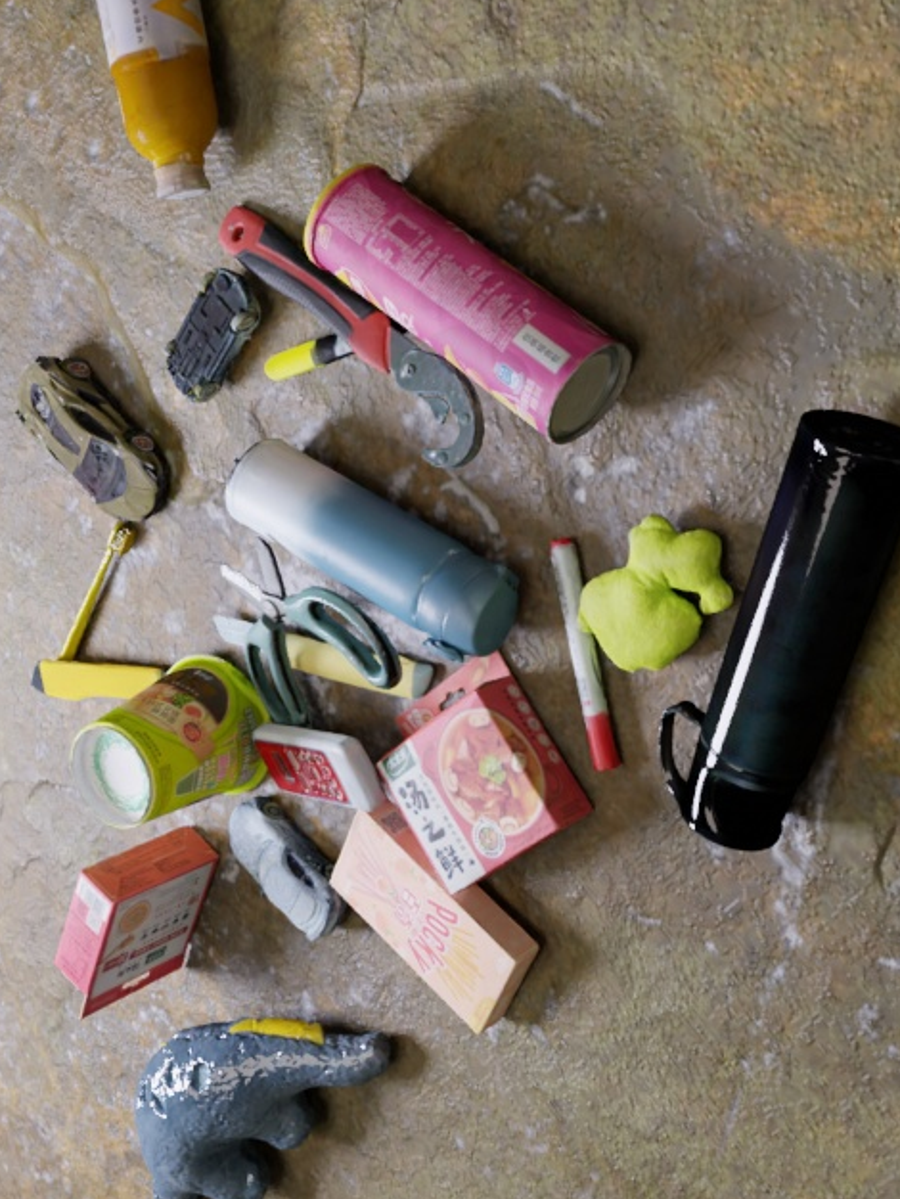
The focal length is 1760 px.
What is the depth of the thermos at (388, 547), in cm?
114.8
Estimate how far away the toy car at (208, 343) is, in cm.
122.6
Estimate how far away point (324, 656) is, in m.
1.228
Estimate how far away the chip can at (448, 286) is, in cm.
105.0
